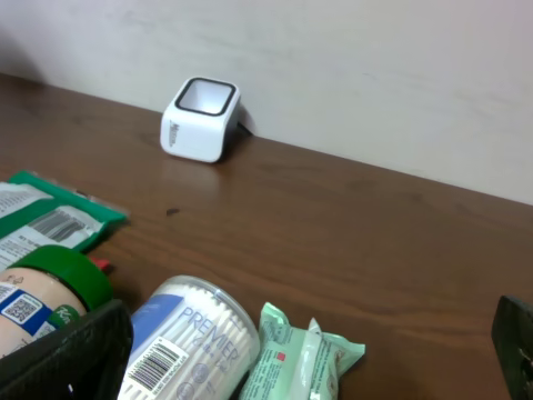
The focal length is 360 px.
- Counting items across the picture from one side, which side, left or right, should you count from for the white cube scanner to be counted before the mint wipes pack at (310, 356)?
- left
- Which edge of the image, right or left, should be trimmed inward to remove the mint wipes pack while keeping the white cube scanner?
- right
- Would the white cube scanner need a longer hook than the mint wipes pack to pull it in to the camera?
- yes
